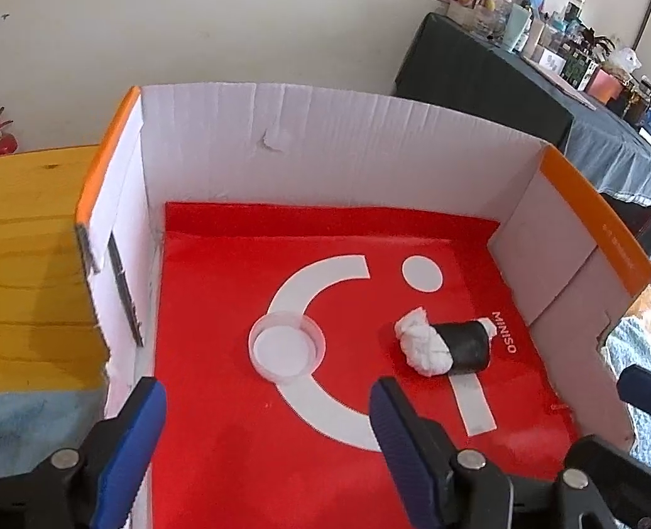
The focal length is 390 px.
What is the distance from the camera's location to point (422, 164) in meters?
0.250

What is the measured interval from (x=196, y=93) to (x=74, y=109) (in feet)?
3.788

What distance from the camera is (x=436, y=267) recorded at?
28.4 cm

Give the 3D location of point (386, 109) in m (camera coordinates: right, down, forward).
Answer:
(0.039, -0.093, 0.218)

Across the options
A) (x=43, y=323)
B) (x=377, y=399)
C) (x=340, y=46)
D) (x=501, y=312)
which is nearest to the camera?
(x=377, y=399)

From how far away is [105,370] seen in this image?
0.429 feet

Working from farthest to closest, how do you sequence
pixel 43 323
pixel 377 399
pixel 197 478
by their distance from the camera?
pixel 43 323
pixel 197 478
pixel 377 399

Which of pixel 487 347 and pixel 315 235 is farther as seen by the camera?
pixel 315 235

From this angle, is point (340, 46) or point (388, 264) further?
point (340, 46)

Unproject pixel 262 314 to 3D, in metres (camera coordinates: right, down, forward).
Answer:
(-0.037, 0.029, 0.222)

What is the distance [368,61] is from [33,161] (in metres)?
1.159

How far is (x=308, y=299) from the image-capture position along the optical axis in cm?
23.7

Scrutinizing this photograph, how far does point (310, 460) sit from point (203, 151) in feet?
0.582

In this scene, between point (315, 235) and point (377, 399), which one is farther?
point (315, 235)

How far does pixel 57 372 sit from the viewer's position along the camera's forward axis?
6.72 inches

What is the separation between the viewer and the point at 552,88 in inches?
30.91

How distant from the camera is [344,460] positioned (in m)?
0.174

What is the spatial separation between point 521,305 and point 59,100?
4.295 ft

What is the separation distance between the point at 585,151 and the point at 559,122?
0.131 m

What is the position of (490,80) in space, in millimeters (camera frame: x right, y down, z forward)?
(453, -487, 878)

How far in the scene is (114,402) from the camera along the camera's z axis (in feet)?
0.428

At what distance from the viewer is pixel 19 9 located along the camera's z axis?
0.658 metres

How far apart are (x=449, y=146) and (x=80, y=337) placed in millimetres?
263
